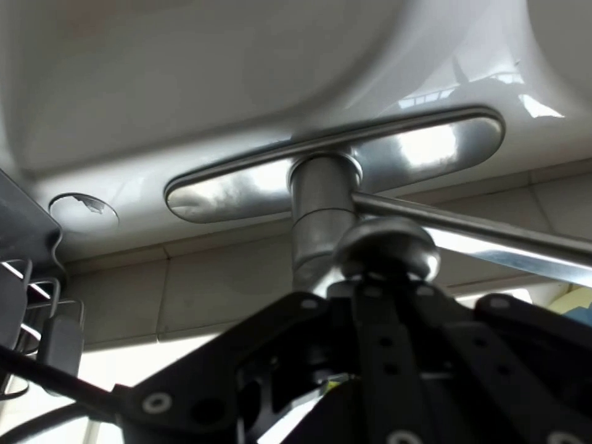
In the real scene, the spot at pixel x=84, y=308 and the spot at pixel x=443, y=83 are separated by 34 cm, point to point.
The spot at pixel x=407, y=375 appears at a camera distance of 9 cm.
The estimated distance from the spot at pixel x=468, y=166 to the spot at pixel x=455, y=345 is 26 cm.
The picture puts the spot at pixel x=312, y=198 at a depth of 29 cm.
